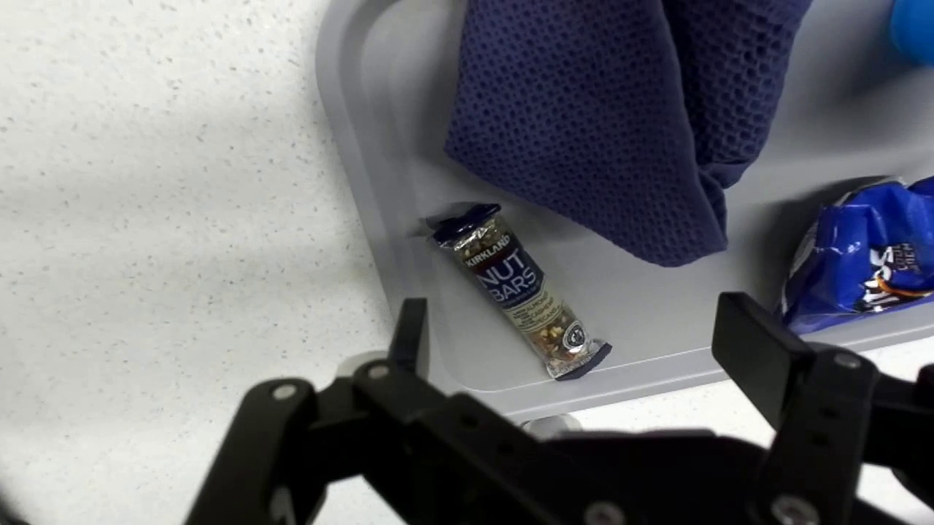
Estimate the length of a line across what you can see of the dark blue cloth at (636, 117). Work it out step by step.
Actual span ≈ 13.5 cm
Edges: (456, 91), (767, 137)
Span in the image = √((767 - 456)² + (137 - 91)²) = 314 px
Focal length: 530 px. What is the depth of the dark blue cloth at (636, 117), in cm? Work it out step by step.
Distance = focal length × actual span / span in the image = 530 × 13.5 / 314 = 22.8 cm
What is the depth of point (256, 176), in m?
0.300
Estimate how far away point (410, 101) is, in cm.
28.5
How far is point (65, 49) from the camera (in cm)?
26.1
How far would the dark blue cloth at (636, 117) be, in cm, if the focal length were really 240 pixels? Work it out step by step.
Distance = focal length × actual span / span in the image = 240 × 13.5 / 314 = 10.3 cm
